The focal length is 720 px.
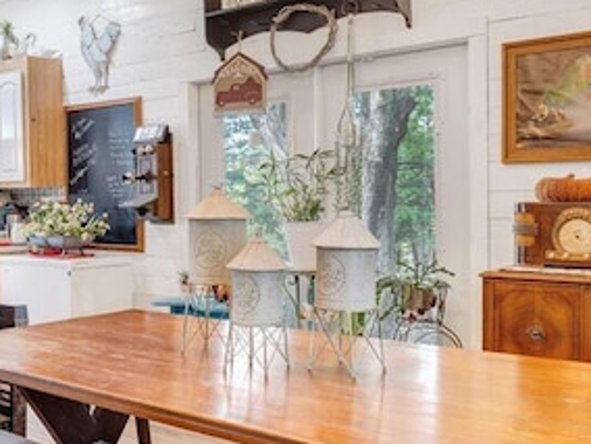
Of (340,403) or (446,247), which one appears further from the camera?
(446,247)

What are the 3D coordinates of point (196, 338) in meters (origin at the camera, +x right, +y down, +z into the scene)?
(-0.31, 0.36, 2.20)

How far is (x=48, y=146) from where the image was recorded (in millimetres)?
5195

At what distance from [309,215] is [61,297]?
9.39ft

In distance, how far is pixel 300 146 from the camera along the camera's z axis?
4187mm

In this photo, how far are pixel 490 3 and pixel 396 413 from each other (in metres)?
2.55

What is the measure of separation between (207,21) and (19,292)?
2.27 metres

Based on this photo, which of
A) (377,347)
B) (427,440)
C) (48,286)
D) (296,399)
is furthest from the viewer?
(48,286)

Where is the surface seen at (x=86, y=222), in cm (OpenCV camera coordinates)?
(-151, 0, 504)

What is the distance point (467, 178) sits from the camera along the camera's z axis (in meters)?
3.68

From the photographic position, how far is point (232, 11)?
4189 millimetres

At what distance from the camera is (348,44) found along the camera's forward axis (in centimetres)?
391

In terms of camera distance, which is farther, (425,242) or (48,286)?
(48,286)

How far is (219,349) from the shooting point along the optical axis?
6.81 ft

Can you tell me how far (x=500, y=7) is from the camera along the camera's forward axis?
11.4ft

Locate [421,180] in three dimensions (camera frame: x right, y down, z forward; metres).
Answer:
(0.64, -0.22, 3.84)

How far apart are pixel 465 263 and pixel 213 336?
1842mm

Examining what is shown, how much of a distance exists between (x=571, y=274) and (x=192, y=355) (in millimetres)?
1658

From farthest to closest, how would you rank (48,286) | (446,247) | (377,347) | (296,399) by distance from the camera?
(48,286) > (446,247) > (377,347) > (296,399)

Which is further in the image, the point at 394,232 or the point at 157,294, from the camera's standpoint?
the point at 157,294

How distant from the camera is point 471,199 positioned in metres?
3.60

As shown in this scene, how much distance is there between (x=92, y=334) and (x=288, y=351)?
2.20ft

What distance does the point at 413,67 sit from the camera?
3832 millimetres
